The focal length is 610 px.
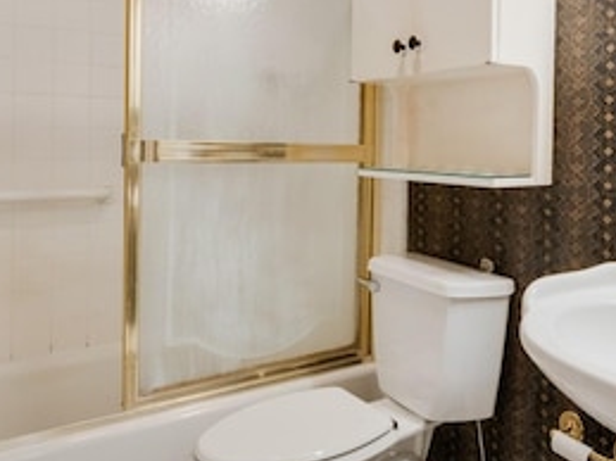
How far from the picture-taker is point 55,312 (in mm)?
2307

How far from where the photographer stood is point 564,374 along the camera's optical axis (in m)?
0.78

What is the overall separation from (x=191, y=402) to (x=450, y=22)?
3.97ft

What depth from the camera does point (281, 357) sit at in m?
1.94

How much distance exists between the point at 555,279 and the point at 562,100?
0.46m

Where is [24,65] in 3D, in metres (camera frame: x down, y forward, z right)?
(-0.56, 2.18, -0.90)

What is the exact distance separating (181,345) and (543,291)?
1.09m

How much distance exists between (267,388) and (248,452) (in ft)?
1.70

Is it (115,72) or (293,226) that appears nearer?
(293,226)

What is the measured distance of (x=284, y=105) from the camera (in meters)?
1.84

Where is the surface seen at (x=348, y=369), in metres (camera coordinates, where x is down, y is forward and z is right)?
(0.42, 1.98, 0.15)

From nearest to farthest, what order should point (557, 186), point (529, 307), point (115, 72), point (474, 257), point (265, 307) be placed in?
point (529, 307), point (557, 186), point (474, 257), point (265, 307), point (115, 72)

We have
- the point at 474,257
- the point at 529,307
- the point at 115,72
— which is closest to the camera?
the point at 529,307

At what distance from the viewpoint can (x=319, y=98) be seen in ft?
6.18

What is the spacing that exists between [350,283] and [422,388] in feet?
1.77

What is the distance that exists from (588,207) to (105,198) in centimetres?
166

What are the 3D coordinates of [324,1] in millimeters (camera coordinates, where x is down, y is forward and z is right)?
(-712, 1842, 60)

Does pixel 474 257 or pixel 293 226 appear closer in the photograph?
pixel 474 257

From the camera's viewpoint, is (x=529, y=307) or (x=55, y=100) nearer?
(x=529, y=307)

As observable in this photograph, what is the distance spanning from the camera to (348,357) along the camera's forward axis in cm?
202

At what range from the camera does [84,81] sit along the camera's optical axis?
7.40 ft

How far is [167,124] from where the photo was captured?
5.58ft

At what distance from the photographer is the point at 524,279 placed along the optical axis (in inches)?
57.1
